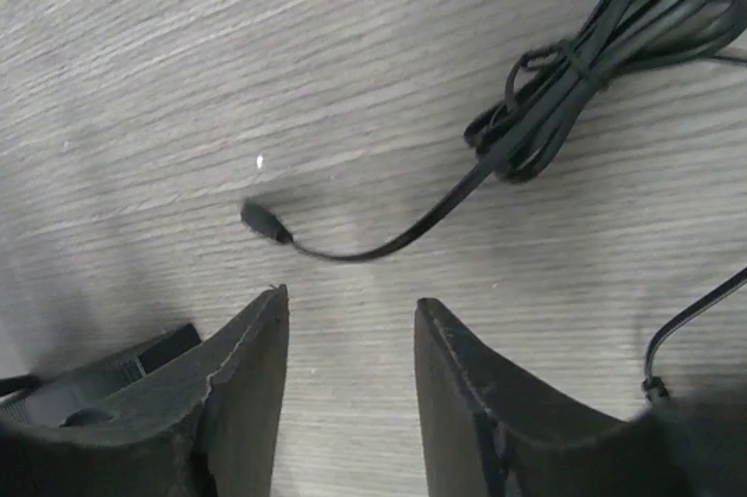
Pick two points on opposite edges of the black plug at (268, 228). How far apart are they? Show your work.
True size ~ 1.9 cm
Opposite edges: (243, 203), (284, 243)
Size in the image = sqrt((284 - 243)**2 + (243 - 203)**2) = 57 px
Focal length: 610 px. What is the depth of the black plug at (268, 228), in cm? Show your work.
Distance from the camera = focal length * true size / size in the image = 610 * 1.9 / 57 = 20.3 cm
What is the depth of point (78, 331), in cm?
26.9
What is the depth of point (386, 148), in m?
0.168
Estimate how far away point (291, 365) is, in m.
0.212
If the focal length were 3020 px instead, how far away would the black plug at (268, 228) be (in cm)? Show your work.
Distance from the camera = focal length * true size / size in the image = 3020 * 1.9 / 57 = 100.7 cm
